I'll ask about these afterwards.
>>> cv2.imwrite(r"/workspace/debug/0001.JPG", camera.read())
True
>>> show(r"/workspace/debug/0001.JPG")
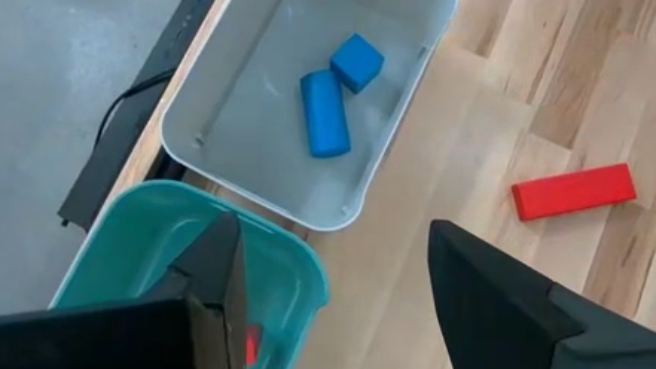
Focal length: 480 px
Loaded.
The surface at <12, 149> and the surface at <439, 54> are 124.4 centimeters apart.
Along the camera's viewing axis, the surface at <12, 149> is 124.1 centimeters out.
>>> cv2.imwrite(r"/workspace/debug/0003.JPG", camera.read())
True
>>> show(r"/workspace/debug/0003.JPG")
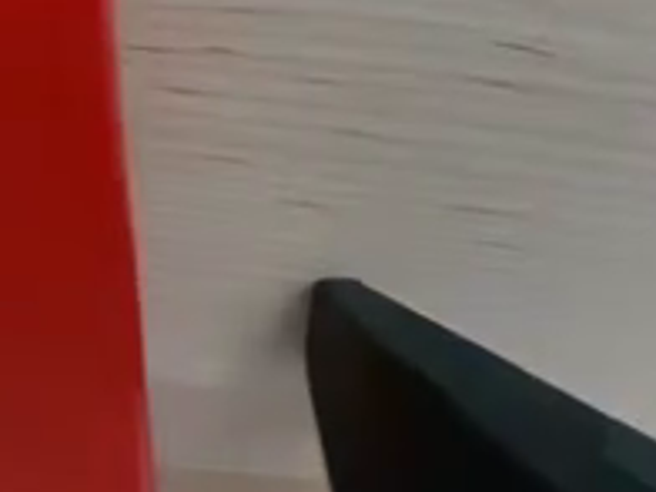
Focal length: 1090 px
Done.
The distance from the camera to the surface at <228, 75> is 9.4 centimeters.
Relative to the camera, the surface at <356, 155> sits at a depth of 10.0 centimeters.
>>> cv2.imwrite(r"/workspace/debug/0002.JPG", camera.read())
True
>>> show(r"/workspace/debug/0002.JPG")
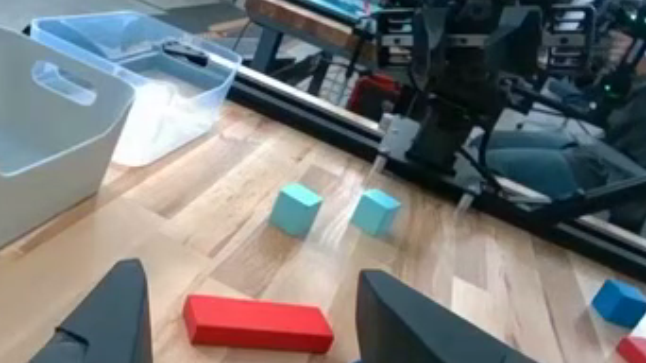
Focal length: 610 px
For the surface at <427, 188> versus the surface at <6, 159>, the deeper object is the surface at <427, 188>.
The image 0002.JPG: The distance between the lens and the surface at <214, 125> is 66.1 centimeters.
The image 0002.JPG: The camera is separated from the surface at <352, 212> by 57.2 centimeters.
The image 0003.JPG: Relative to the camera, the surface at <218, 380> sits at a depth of 10.9 centimeters.
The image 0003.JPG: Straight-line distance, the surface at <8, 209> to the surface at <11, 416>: 2.1 centimeters.
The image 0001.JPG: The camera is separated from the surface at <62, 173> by 123.7 centimeters.
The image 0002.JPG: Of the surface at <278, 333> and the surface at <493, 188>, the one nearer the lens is the surface at <278, 333>.
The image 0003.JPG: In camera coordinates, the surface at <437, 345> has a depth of 8.9 centimeters.
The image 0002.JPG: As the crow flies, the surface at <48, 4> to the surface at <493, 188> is 336.8 centimeters.
